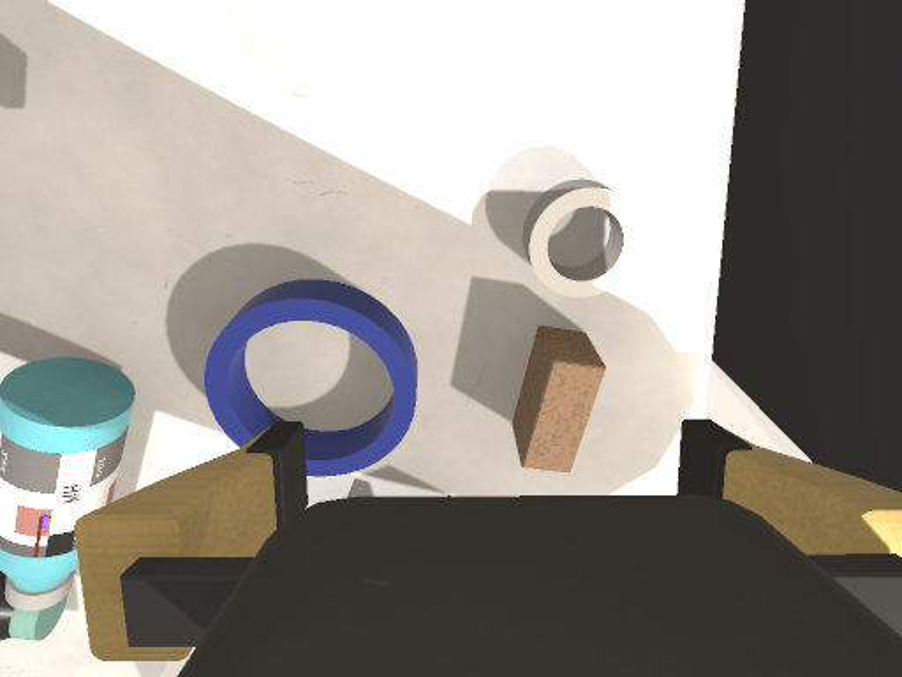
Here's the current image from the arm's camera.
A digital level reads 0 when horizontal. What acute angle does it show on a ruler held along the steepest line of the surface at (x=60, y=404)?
About 90 deg.
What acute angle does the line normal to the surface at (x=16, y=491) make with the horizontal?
About 82 deg.
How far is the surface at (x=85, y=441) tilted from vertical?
About 46 deg.
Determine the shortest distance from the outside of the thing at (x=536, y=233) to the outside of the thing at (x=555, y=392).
About 2 centimeters.
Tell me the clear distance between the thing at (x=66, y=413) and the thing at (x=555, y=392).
About 18 centimeters.
